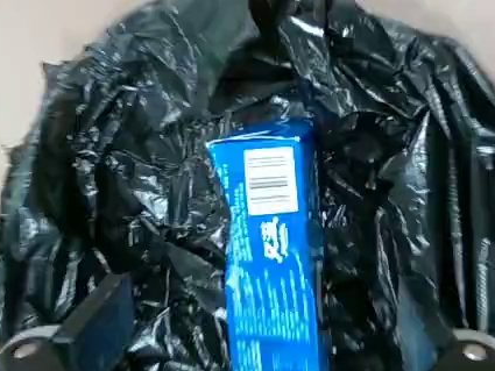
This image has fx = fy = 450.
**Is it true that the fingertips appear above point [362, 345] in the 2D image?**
yes

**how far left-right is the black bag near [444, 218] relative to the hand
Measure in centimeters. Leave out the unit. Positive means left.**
-8.6

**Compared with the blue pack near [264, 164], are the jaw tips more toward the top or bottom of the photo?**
bottom

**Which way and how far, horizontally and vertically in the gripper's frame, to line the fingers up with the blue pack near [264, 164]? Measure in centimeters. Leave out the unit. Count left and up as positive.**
[0.7, 2.6]

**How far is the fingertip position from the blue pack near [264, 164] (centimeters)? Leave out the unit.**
8.8

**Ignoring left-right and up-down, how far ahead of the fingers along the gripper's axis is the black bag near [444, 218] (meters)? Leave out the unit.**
0.079

